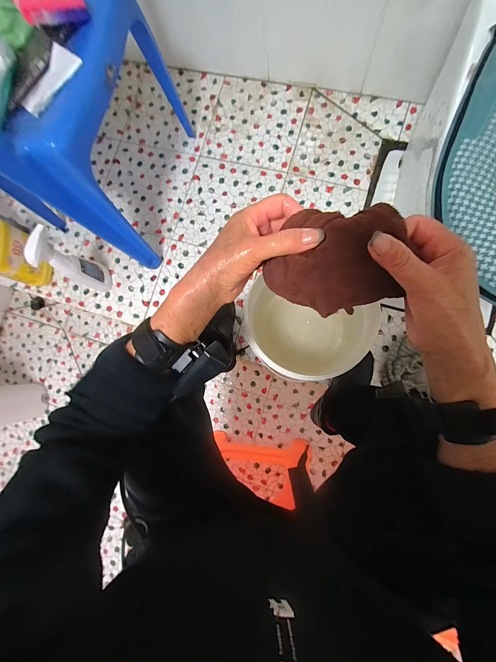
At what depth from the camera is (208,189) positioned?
0.854m

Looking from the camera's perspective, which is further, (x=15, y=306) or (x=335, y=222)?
(x=15, y=306)

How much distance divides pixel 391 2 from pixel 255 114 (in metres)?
0.401

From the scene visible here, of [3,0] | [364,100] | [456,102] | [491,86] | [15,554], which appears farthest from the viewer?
[364,100]

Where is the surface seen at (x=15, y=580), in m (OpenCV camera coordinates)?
(-0.146, 0.157, 0.165)

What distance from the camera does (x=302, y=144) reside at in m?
0.829

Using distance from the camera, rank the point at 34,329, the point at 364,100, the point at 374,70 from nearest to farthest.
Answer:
the point at 374,70 < the point at 364,100 < the point at 34,329

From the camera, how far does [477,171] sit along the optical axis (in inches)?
14.91

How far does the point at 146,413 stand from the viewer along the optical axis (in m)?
0.283

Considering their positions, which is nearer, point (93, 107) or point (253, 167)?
point (93, 107)

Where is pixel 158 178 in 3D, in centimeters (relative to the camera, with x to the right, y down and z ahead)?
(-30.4, -51.4, 88.5)

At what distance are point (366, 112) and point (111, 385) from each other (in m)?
1.049

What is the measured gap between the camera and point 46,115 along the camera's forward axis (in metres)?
0.462

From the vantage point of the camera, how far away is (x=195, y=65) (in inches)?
34.60

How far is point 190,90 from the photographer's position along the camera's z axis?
89.6cm

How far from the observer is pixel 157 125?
0.901m

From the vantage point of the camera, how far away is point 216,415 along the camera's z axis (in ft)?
3.233

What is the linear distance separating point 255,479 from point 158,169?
112.7 centimetres

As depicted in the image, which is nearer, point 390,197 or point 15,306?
point 390,197

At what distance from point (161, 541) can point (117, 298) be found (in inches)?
28.82

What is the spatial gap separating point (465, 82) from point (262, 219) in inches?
18.84

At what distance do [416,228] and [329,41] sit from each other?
899mm

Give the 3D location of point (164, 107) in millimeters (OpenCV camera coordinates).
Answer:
(-288, -773, 906)
